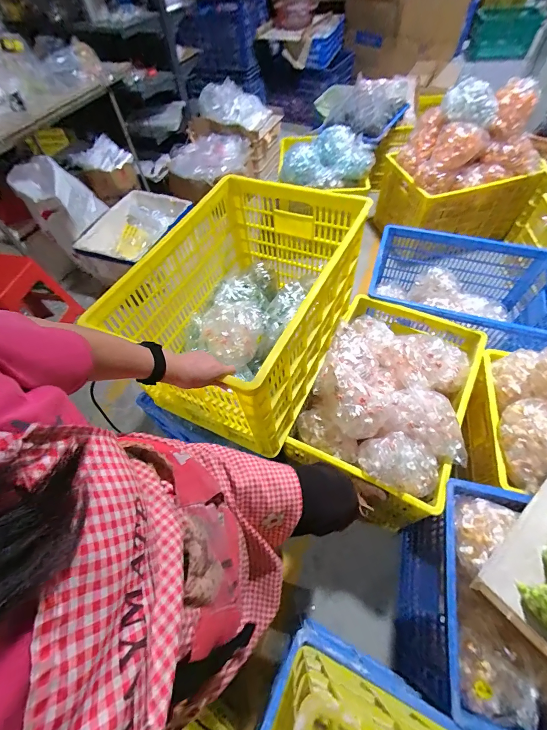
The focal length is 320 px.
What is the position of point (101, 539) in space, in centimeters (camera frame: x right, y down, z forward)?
(-9.7, 9.8, 17.9)

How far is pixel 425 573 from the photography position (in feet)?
2.84

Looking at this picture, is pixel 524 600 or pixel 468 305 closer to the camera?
pixel 524 600

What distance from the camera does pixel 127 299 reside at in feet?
2.58

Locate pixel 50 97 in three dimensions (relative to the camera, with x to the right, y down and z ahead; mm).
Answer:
(-939, -1122, 1337)

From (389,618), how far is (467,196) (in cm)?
172.3

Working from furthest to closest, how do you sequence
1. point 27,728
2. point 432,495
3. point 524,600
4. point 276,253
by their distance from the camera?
1. point 276,253
2. point 432,495
3. point 524,600
4. point 27,728

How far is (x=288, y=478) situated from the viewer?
1.801 feet

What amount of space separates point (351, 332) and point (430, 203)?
967 mm

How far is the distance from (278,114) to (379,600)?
2698 mm

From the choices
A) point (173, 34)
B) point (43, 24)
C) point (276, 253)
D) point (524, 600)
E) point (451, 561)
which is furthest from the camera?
point (173, 34)

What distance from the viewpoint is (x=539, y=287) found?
1.25m

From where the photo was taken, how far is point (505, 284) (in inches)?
53.54

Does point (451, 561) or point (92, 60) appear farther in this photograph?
point (92, 60)

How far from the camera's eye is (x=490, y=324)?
3.683 ft

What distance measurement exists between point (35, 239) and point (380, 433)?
5.687 feet

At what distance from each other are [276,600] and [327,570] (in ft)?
2.02

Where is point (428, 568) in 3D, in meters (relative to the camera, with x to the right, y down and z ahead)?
(0.414, 0.547, 0.868)

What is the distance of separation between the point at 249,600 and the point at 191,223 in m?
0.89

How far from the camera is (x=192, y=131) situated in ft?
6.40

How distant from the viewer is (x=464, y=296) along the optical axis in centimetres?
141.9

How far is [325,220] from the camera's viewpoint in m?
0.95

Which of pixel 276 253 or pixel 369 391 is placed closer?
pixel 369 391
